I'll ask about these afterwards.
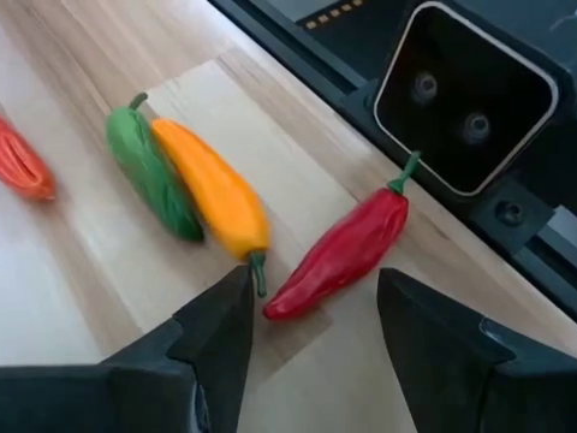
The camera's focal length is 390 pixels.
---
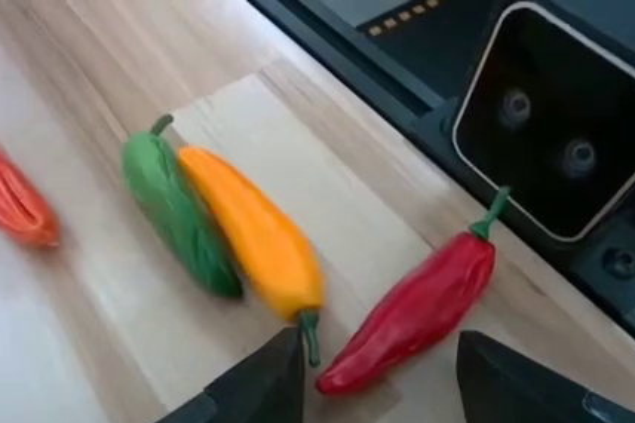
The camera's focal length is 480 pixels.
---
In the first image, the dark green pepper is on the left.
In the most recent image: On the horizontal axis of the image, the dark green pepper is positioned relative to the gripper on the left.
